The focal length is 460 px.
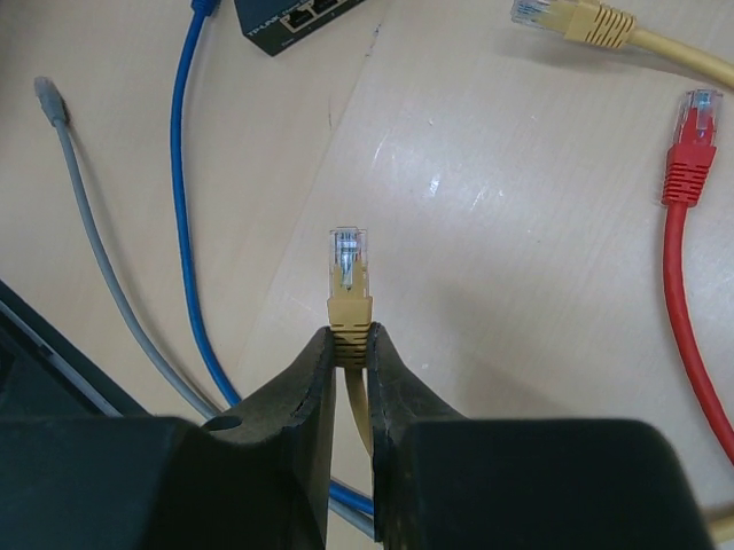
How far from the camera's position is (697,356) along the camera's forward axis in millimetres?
164

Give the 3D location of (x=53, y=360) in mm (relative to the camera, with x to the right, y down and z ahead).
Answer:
(-227, 59, 322)

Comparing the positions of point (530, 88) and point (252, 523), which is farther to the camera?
point (530, 88)

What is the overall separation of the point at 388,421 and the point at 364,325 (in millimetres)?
67

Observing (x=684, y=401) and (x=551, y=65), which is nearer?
(x=684, y=401)

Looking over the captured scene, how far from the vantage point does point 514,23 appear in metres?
0.199

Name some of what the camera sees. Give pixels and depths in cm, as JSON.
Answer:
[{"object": "yellow plug", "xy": [349, 273], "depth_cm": 13.9}, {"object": "red plug", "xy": [690, 139], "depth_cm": 16.4}]

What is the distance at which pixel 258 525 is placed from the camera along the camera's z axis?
5.6cm

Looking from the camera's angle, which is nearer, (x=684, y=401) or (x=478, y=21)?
(x=684, y=401)

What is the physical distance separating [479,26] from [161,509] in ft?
0.745

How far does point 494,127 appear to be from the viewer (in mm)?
201

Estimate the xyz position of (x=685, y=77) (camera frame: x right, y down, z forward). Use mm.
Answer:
(122, -77, 172)

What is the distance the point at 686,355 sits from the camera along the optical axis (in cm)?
16.6

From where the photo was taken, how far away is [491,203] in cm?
20.1

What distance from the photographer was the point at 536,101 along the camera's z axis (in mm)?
194

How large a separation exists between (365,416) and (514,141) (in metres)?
0.133

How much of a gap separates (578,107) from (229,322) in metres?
0.206

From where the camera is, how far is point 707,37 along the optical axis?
170mm
